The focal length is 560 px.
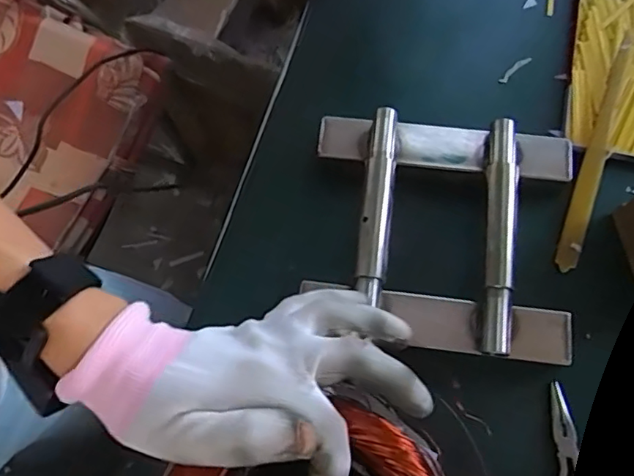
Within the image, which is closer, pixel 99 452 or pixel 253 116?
pixel 99 452

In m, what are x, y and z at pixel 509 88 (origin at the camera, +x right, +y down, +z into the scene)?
(0.175, -0.135, 0.504)

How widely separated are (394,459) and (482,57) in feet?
1.285

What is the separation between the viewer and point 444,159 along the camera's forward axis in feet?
1.444

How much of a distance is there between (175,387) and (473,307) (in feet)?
0.770

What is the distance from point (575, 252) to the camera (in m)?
0.432

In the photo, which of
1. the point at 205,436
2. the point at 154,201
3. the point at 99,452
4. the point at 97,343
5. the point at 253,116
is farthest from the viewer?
the point at 154,201

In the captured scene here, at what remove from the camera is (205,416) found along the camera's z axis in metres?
0.237

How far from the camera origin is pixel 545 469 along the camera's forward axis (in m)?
0.384

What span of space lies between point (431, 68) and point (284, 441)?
1.308 feet

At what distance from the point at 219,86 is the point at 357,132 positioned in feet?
1.677

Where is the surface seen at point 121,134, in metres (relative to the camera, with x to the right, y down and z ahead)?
(-0.258, -0.137, 0.732)

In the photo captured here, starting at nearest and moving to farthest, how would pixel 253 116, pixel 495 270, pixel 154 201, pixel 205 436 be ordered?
pixel 205 436 < pixel 495 270 < pixel 253 116 < pixel 154 201

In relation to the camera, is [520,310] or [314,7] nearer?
[520,310]

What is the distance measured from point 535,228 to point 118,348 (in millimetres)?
335

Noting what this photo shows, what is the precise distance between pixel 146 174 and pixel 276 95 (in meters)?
0.817

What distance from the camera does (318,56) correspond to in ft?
1.747

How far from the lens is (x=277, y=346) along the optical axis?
26.8cm

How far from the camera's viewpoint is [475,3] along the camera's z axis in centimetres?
52.5

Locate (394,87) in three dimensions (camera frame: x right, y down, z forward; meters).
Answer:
(0.073, -0.143, 0.526)

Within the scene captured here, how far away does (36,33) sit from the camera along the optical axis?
0.726 metres

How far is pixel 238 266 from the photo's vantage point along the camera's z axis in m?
0.492
